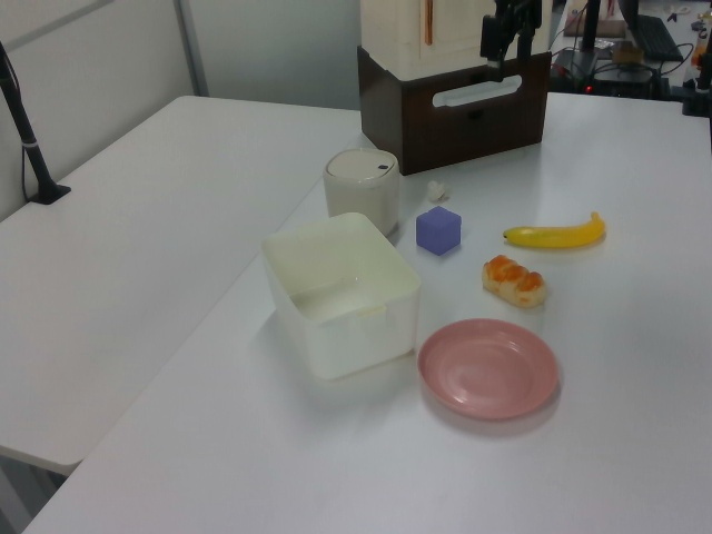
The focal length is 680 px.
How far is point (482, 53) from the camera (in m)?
1.01
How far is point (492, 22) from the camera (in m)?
0.97
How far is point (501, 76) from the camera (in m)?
1.04
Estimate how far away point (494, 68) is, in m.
1.03
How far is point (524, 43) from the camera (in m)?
1.08
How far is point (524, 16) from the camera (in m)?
1.02
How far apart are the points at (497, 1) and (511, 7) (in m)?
0.02
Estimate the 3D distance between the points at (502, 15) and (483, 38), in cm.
4.4
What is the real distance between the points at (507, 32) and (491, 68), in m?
0.06
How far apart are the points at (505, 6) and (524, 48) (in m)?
0.12
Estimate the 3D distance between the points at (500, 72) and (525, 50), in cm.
9.3
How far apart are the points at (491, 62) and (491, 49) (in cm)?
1.9
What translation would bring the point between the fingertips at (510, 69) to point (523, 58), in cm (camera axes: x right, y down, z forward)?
2.7, -2.5, 2.3
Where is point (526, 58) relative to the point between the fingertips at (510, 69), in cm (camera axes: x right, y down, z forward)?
3.1, -2.4, 1.9
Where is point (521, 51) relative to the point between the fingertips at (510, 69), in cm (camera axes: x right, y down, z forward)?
2.2, -3.4, 1.9
